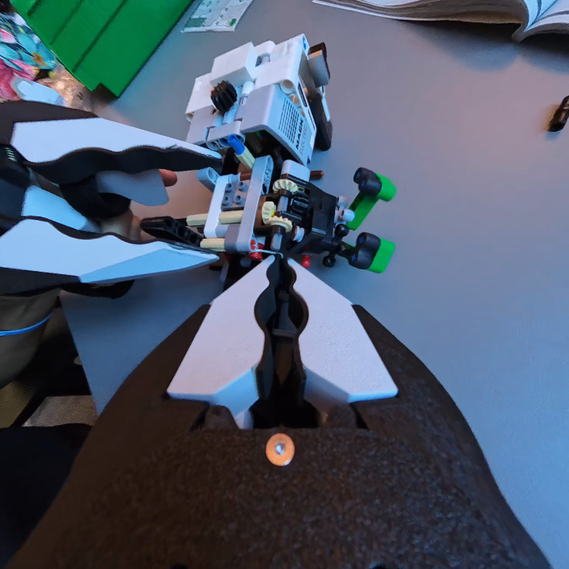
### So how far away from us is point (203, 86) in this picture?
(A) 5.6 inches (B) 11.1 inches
A

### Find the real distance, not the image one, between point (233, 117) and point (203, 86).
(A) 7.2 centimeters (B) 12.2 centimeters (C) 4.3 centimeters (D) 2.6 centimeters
C

